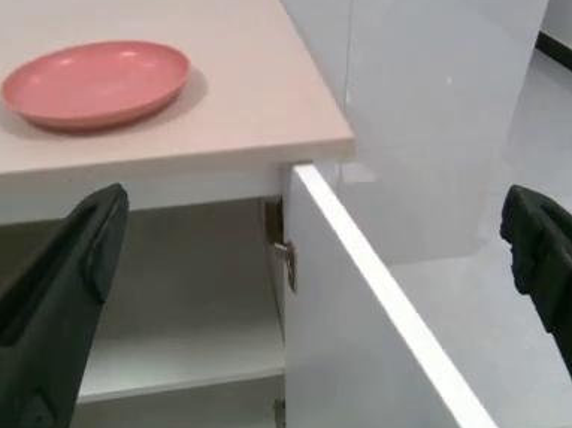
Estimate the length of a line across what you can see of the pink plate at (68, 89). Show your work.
Physical size ≈ 15.9 cm
Edges: (2, 99), (187, 73)
Size in pixels = √((187 - 2)² + (99 - 73)²) = 187 px
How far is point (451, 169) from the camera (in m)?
1.210
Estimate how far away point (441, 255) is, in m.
1.403
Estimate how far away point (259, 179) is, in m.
0.405
